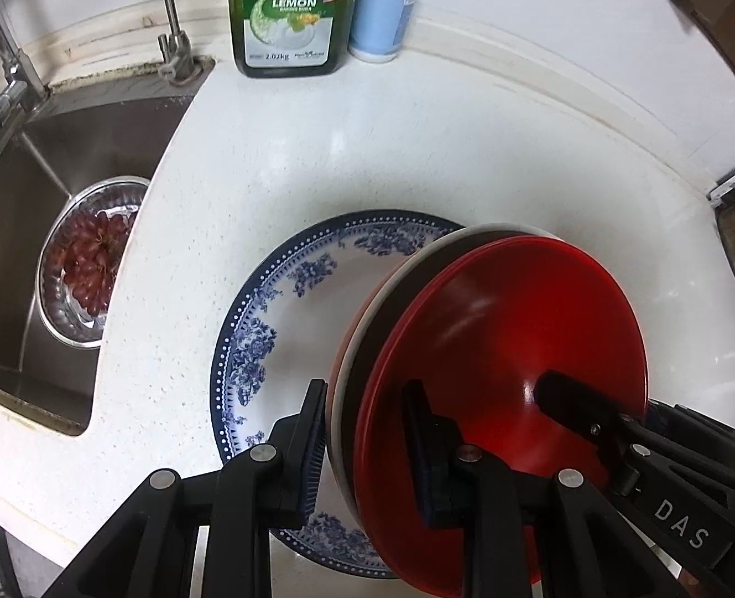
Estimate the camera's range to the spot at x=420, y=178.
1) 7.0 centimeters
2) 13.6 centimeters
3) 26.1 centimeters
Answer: 3
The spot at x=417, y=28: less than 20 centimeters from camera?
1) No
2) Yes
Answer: 1
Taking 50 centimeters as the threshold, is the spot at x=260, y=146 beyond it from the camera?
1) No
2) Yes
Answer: 1
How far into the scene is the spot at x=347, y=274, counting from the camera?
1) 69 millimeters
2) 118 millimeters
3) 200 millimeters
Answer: 3
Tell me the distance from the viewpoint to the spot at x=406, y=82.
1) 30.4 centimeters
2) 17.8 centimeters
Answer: 1
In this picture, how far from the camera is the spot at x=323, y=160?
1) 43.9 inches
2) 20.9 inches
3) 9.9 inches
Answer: 3
